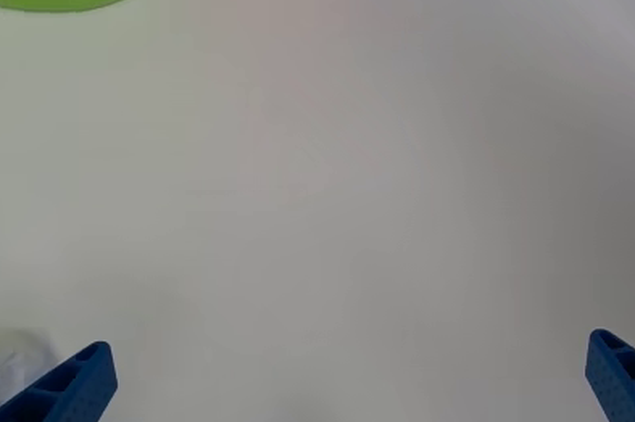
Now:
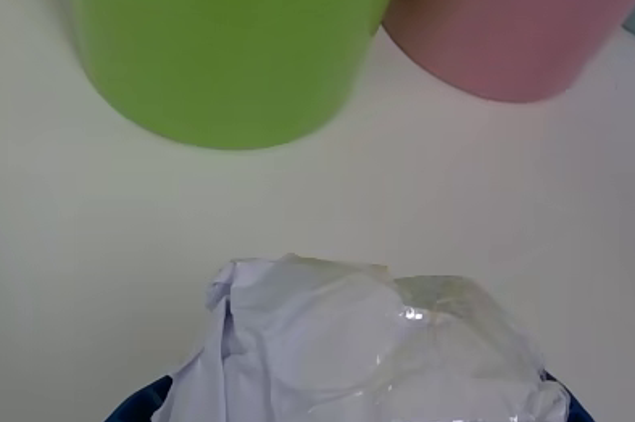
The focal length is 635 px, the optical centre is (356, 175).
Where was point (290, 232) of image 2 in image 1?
[102, 60]
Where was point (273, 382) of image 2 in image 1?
out of view
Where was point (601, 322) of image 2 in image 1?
[376, 125]
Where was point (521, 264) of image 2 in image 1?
[309, 85]
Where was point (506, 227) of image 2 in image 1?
[301, 60]
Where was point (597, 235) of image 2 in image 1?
[383, 67]
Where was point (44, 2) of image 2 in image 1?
out of view
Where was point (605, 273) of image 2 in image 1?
[385, 92]
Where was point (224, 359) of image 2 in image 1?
out of view
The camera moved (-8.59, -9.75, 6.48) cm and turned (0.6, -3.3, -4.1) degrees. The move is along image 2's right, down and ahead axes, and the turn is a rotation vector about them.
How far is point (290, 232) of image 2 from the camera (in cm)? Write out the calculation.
In image 1: (102, 60)
Lens distortion: small
With the camera's turn undone = (102, 60) rotated by (-0.6, 3.3, 4.1) degrees = (152, 53)
Disparity in y = 53 − 232 = -179 px
Pixels from centre = 53 − 175 = -122 px
Depth = (focal length × move down − pixels from centre × move ahead) / disparity = (635 × (-9.75) − (-122) × 6.48) / (-179) = (-6191.25 − (-790.56)) / (-179) = -5400.69 / (-179) = 30.2 cm
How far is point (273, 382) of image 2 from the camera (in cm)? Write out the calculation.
In image 1: out of view, so can't triangulate
Estimated depth ≈ 9.0 cm
